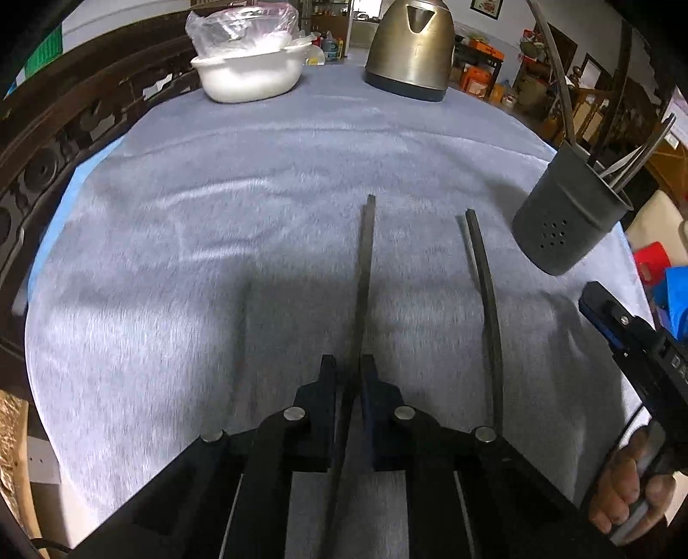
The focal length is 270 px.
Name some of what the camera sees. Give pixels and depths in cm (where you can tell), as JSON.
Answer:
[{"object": "metal kettle", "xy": [409, 47]}, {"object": "dark chopstick", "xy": [366, 267], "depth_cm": 15.4}, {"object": "dark grey utensil holder", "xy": [563, 214], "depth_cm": 13.8}, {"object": "grey cloth", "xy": [214, 257], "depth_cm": 14.7}, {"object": "plastic bag", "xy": [245, 32]}, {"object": "carved dark wood rail", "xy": [56, 142]}]

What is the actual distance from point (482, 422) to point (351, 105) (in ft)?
1.199

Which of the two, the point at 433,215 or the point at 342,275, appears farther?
the point at 433,215

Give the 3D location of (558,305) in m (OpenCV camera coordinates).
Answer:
(0.169, 0.008, 0.157)

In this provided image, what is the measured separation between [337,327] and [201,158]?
0.681 ft

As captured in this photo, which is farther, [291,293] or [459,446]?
[291,293]

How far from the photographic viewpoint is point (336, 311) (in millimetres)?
138

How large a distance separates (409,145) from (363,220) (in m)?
0.136

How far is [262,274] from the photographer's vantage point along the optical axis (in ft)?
0.473

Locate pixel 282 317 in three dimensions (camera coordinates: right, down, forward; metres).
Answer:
(-0.031, 0.011, 0.133)

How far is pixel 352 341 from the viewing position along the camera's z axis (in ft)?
0.428

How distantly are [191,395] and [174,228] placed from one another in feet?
0.386

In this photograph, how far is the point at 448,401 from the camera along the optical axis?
0.388 ft

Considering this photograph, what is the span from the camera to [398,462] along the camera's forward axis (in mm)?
62

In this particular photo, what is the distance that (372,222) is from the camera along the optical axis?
17.2 centimetres

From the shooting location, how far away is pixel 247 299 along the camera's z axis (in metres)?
0.136

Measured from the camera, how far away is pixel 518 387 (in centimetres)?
12.4
